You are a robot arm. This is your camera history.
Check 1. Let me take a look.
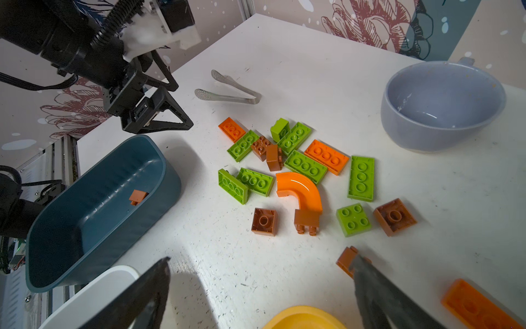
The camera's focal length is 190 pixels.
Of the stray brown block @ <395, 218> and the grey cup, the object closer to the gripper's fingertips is the stray brown block.
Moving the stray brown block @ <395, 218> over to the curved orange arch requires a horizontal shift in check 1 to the left.
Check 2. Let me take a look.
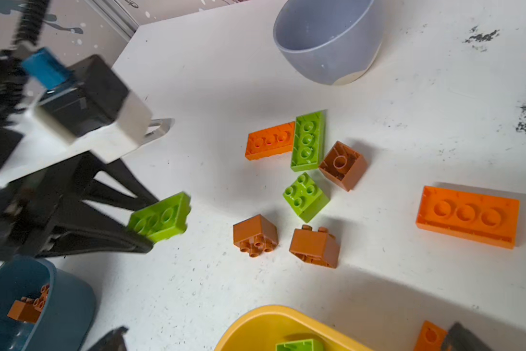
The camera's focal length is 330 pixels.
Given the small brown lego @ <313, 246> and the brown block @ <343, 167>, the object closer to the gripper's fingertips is the small brown lego.
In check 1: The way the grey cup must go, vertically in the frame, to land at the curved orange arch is down.
